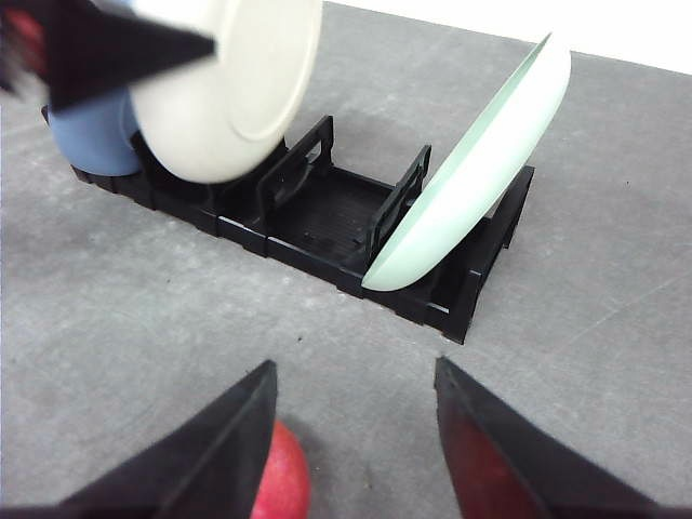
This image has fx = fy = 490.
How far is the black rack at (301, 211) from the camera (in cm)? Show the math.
True span ≈ 13.0 cm
Edge pixels: (271, 256), (331, 116)
Apparent span = √((331 − 271)² + (256 − 116)²) = 152 px
Distance = focal length × true span ÷ apparent span = 490 × 13.0 ÷ 152 = 41.9 cm
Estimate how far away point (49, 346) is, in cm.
35.8
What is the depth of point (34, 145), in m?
0.52
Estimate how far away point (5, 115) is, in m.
0.56
